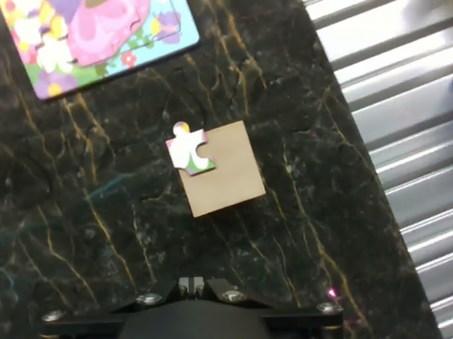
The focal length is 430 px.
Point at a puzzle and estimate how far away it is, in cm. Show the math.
Pixel: (182, 146)
Opposite edges: (180, 122), (196, 173)
Span in the image = √((196 − 180)² + (173 − 122)²) = 53 px
Physical span ≈ 4.0 cm
Depth = focal length × physical span / span in the image = 430 × 4.0 / 53 = 32.5 cm
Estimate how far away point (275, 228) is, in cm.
38.8
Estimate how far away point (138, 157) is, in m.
0.377
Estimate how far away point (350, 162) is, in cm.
38.9
